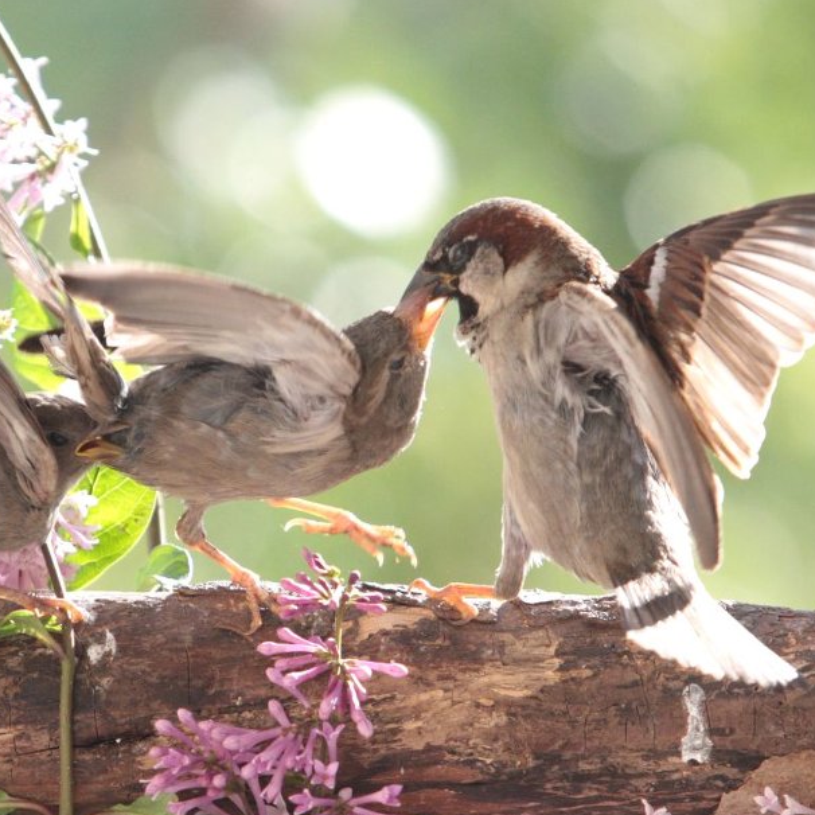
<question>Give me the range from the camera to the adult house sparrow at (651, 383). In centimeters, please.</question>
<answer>The camera is 57.8 centimeters from the adult house sparrow at (651, 383).</answer>
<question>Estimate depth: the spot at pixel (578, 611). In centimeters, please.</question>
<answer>59.7 centimeters or so.</answer>
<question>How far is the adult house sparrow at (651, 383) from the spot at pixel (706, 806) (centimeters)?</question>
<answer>About 10.3 centimeters, straight-line.</answer>
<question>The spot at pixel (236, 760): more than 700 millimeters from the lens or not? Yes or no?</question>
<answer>no</answer>
